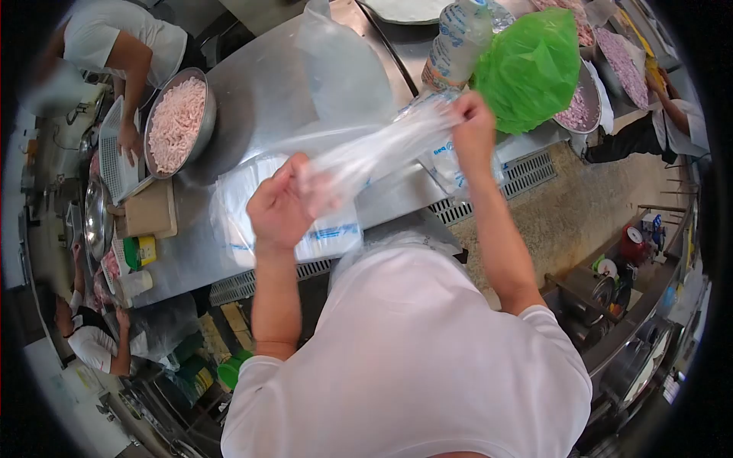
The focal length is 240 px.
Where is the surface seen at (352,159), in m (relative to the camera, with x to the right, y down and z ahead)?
(-0.007, -0.069, 0.254)

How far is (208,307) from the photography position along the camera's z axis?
5.672 ft

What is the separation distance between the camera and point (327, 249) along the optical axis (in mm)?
566

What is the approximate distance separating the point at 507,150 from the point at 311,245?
0.534 metres

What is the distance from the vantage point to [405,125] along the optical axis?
25.5 cm

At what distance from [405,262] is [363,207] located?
0.690 feet

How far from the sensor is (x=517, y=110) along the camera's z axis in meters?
0.285

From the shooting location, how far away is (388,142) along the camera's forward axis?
0.259m

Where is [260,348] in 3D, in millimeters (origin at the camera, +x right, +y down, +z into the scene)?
(-170, 220, 340)

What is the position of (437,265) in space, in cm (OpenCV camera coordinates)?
(12.8, 7.1, 35.9)

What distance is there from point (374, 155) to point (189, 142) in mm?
543

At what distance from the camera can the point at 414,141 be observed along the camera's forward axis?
0.895 ft

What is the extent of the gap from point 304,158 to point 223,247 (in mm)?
428

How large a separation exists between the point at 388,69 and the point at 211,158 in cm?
59.0

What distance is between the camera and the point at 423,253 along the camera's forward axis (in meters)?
0.389

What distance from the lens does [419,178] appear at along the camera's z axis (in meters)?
0.520

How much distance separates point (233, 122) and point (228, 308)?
1.518m

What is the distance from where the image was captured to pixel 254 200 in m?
0.245
